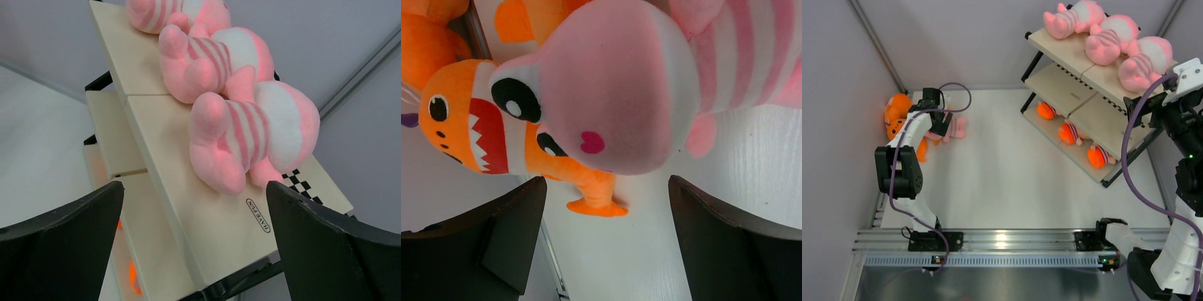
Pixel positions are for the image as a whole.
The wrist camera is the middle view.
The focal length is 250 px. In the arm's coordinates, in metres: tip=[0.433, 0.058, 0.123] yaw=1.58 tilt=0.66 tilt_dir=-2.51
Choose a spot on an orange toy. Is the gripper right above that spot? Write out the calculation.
Orange toy: at (469, 132)
Spot straight below the gripper: (649, 137)
Error right in the image ≈ -0.129 m
Error up in the image ≈ 0.015 m
Image right, in the arm's axes = (cos(yaw), sin(yaw)) = (cos(1.58), sin(1.58)) = (-0.009, 1.000)
Image up, in the arm's axes = (-sin(yaw), cos(yaw)) = (-1.000, -0.009)
Move = error right · image right + error up · image up = -0.129 · (-0.009, 1.000) + 0.015 · (-1.000, -0.009) = (-0.014, -0.129) m
Goal = tip + move = (0.433, 0.058) + (-0.014, -0.129) = (0.419, -0.071) m
Length of the move = √((-0.014)² + (-0.129)²) = 0.130 m
Lined up (within 0.02 m)? 0.130 ≥ 0.02, so no
